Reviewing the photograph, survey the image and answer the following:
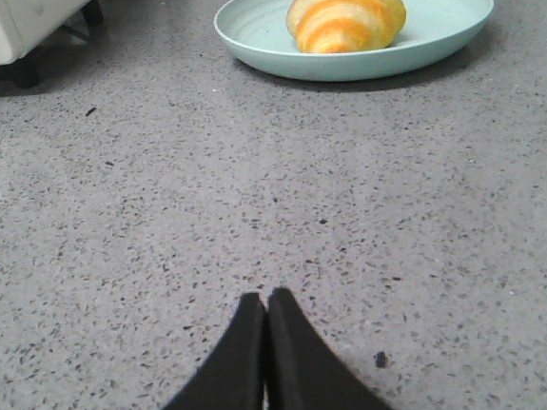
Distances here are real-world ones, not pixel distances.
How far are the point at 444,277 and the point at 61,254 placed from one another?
160 mm

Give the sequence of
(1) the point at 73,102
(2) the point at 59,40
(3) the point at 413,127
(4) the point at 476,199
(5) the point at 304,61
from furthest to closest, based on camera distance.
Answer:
(2) the point at 59,40 > (1) the point at 73,102 > (5) the point at 304,61 > (3) the point at 413,127 > (4) the point at 476,199

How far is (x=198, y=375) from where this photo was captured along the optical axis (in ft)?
0.255

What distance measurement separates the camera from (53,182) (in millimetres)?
251

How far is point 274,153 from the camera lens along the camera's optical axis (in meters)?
0.252

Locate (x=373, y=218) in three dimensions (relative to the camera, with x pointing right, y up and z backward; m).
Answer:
(0.044, -0.006, -0.204)

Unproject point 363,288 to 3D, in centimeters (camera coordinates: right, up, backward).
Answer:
(3.4, -3.1, -17.5)

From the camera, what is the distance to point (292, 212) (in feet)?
0.695

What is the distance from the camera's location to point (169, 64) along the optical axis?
36.8 centimetres

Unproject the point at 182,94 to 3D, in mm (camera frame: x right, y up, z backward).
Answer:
(-63, 77, -323)

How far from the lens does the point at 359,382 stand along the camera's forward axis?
75 millimetres

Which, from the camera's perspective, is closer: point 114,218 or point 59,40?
point 114,218

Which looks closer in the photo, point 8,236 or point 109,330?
point 109,330

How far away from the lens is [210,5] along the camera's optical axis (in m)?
0.490

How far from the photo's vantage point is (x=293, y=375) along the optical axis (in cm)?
7.7

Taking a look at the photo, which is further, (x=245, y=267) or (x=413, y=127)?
(x=413, y=127)

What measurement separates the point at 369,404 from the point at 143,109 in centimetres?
27.6

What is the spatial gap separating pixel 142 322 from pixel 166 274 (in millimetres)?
24

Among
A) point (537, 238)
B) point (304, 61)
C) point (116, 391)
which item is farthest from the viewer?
point (304, 61)

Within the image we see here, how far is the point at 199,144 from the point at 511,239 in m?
0.166

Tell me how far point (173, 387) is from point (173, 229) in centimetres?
7.8

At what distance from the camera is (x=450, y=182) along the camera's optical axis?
0.716ft

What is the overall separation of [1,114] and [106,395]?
0.826 ft
